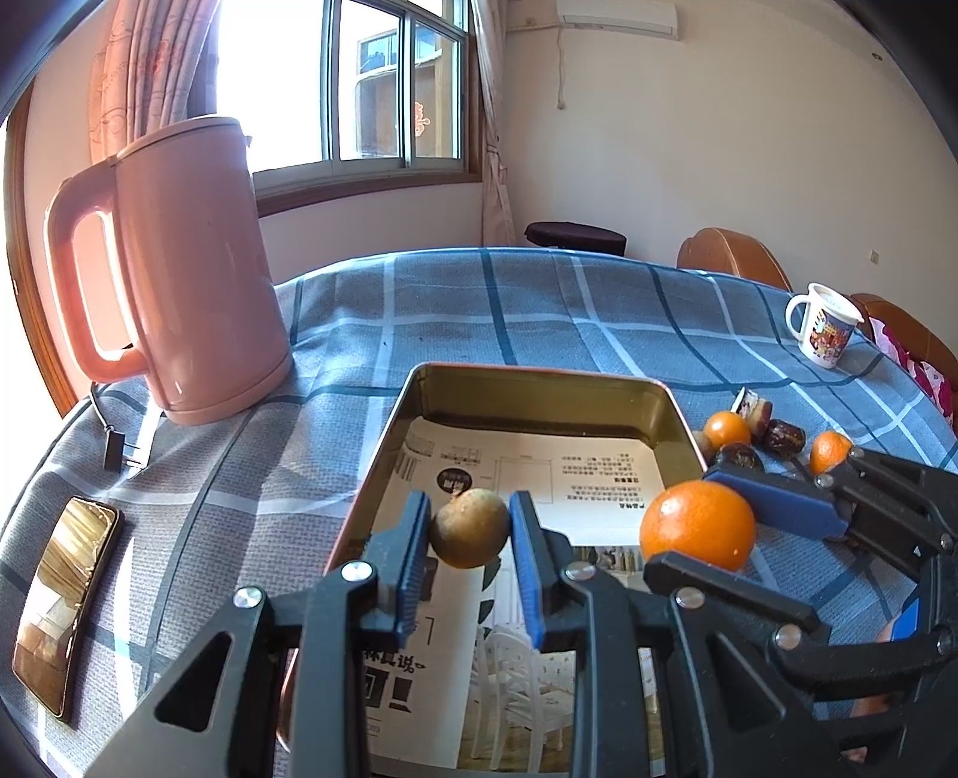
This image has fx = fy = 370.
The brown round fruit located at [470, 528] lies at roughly 10.6 centimeters from the camera.
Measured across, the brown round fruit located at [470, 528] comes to 2.7 centimeters.
